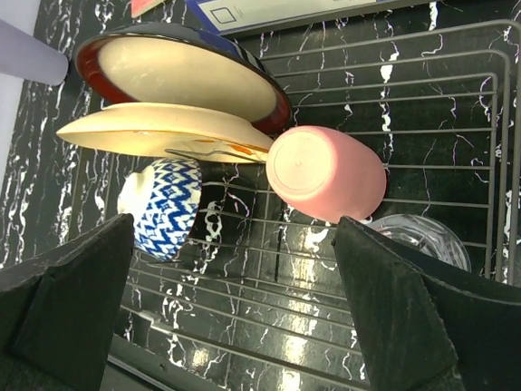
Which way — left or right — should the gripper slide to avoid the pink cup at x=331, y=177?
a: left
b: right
a
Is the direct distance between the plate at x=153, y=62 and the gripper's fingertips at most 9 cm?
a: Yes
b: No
b
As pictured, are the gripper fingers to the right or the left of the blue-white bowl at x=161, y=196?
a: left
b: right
b
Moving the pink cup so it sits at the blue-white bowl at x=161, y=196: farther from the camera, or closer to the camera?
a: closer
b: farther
b
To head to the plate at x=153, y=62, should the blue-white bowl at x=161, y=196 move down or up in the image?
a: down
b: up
b
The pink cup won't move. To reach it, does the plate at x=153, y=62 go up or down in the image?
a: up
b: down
b
